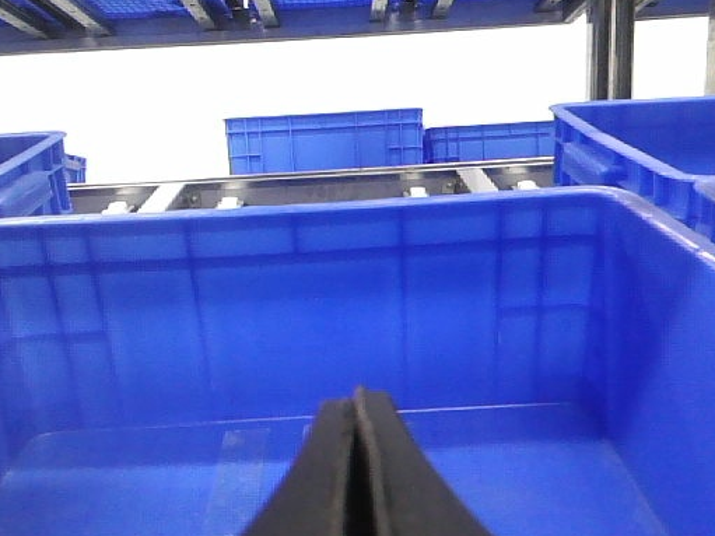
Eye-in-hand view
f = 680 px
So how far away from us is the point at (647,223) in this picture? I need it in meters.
around 0.387 m
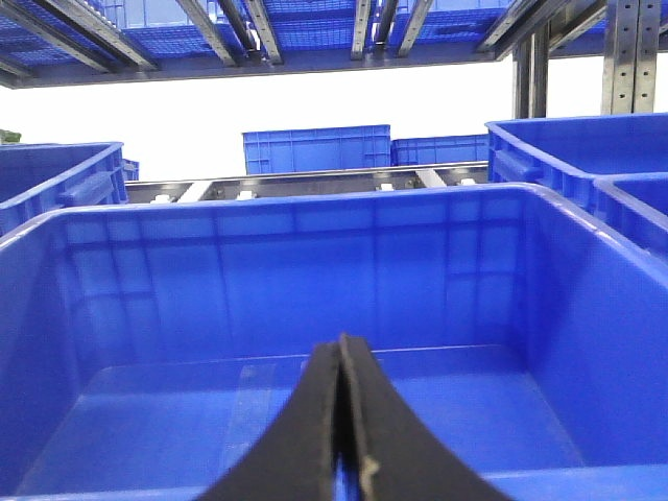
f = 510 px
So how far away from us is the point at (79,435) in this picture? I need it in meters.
around 0.404 m
